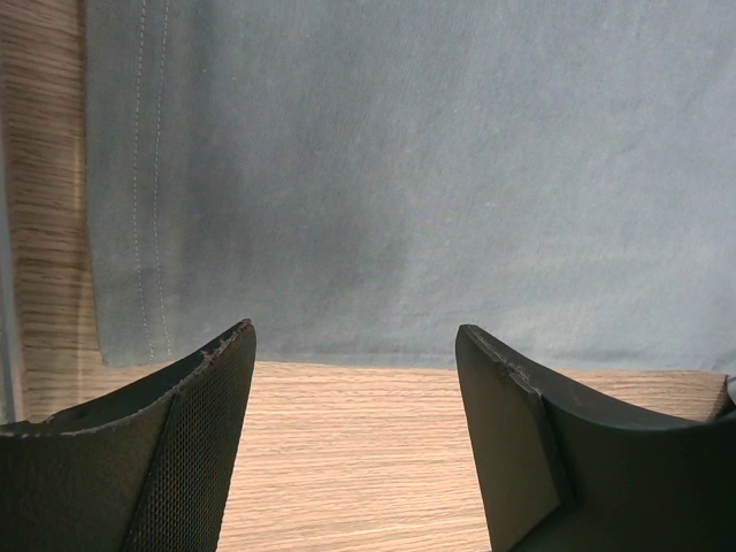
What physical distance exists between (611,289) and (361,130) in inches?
6.49

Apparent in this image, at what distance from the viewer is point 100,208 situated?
14.5cm

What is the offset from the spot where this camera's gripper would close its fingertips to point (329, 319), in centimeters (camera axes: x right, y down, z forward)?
(-1.3, -0.1, 3.9)

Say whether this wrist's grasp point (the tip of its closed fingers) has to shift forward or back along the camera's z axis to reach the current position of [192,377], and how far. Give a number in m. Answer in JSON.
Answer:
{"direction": "back", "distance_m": 0.053}

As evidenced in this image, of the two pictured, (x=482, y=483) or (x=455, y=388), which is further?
(x=455, y=388)

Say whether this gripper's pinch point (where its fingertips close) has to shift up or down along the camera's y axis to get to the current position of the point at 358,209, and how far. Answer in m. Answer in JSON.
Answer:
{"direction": "up", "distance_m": 0.045}

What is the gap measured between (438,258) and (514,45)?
0.294 ft

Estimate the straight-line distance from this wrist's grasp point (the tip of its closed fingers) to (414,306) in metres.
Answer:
0.057

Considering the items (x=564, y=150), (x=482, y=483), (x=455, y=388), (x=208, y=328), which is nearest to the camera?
(x=482, y=483)

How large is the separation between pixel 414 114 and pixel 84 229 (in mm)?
122

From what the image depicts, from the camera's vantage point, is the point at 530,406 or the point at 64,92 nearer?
the point at 530,406

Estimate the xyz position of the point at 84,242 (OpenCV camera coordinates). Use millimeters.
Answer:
(-94, -12, 147)

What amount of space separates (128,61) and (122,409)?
0.109 m

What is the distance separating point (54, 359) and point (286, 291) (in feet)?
0.275

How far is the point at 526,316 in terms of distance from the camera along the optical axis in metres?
0.227

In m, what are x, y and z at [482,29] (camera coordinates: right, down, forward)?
(0.043, -0.094, 0.170)

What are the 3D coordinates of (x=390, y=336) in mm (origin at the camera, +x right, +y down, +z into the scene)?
(9, 26, 202)

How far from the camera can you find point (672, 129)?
219 millimetres

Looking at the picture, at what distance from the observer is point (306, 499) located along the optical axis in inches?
8.61

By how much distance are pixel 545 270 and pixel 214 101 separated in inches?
6.51

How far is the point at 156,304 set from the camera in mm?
161

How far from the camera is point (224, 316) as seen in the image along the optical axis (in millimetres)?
172

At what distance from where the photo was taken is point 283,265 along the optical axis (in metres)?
0.174

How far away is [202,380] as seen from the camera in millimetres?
100

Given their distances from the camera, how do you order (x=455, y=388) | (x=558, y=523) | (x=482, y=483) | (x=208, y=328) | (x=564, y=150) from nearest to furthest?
(x=558, y=523), (x=482, y=483), (x=208, y=328), (x=564, y=150), (x=455, y=388)

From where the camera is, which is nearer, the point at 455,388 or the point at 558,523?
the point at 558,523

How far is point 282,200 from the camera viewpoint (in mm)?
165
